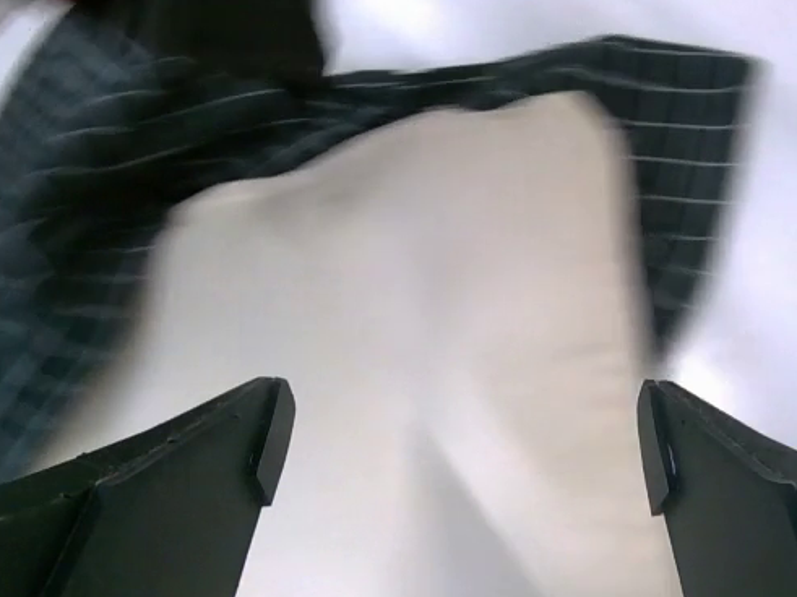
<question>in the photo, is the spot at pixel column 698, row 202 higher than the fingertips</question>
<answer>yes</answer>
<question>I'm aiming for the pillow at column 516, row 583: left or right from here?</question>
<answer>right</answer>
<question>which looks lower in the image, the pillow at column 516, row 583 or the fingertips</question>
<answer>the pillow at column 516, row 583</answer>
